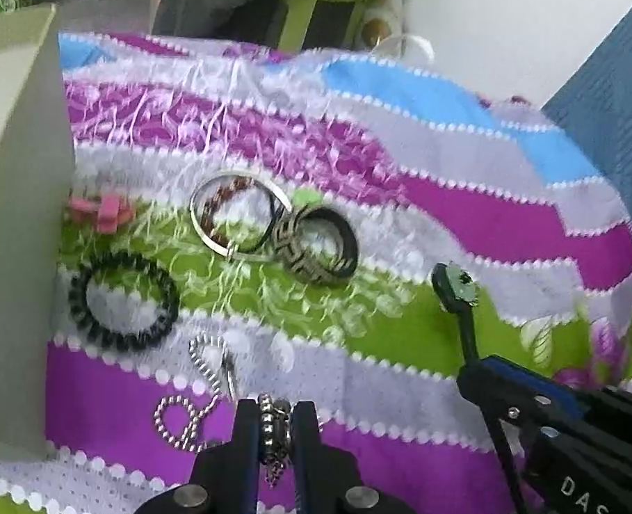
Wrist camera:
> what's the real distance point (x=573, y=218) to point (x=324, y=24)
Estimated: 553 mm.
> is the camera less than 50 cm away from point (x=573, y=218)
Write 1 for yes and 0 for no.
1
